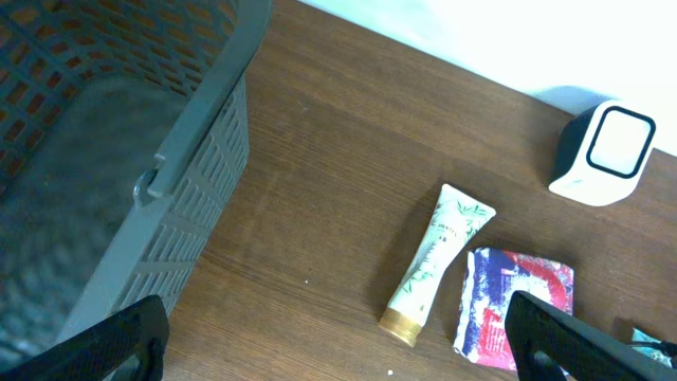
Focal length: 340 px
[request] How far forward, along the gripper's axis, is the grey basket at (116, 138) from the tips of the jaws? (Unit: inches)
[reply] approximately 13.4 in
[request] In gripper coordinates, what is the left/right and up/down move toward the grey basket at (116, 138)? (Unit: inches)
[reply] 10.9 in to the left and 2.1 in down
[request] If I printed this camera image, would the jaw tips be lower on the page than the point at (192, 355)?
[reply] no
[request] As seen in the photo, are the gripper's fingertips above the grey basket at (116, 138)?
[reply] no
